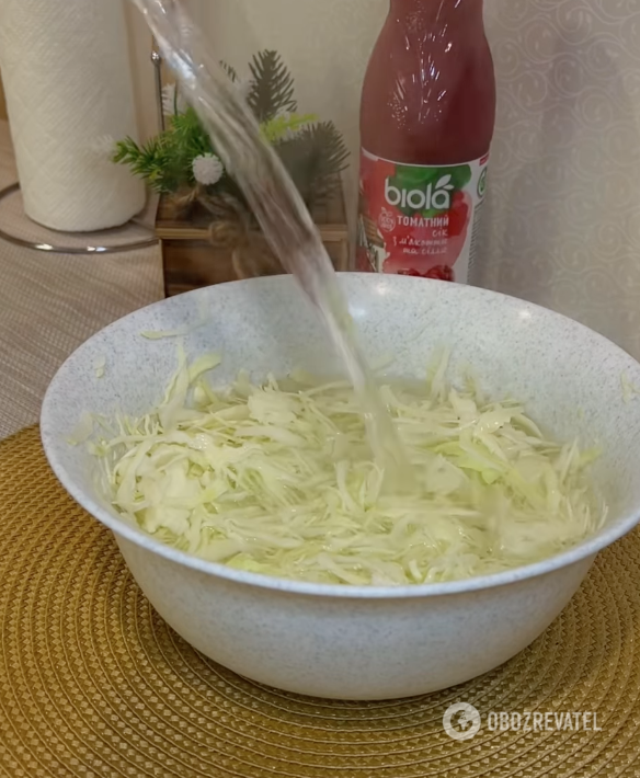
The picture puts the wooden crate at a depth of 34 inches.
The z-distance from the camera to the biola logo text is 30 inches.
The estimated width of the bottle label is 3 inches.
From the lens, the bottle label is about 30 inches away.
